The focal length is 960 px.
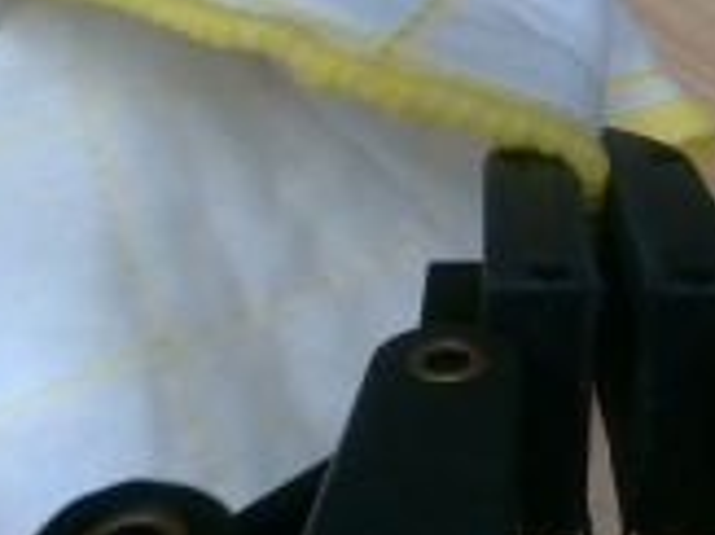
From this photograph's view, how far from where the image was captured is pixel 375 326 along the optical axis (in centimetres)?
17.0

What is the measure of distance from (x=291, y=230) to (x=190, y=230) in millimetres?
17

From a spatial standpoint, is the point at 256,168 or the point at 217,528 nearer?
the point at 217,528

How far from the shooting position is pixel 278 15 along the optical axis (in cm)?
12.7

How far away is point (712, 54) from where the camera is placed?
0.650ft

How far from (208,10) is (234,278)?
5.7cm

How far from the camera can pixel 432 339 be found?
0.245 feet

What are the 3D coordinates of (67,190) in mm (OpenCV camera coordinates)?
(-50, -14, 174)

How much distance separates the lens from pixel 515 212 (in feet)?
0.290

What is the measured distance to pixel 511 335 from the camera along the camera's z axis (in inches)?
3.02

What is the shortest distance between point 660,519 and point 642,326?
17 mm

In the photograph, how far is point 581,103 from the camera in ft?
0.367

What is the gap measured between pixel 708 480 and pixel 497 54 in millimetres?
64

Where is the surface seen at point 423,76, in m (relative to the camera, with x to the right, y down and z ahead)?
(0.008, -0.023, 0.114)

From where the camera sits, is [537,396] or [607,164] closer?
[537,396]

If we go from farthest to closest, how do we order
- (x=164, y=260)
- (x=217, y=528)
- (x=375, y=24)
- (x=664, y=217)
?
(x=164, y=260)
(x=375, y=24)
(x=664, y=217)
(x=217, y=528)

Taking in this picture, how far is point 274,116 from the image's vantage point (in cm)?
18.1

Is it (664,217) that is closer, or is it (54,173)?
(664,217)

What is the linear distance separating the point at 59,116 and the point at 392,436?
132 millimetres

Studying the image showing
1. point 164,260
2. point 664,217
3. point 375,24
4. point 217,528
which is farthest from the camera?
point 164,260

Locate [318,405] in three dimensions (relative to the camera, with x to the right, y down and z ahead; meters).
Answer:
(-0.006, 0.023, 0.164)

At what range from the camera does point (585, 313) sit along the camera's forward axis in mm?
76

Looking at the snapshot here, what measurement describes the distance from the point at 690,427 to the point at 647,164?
0.032 meters
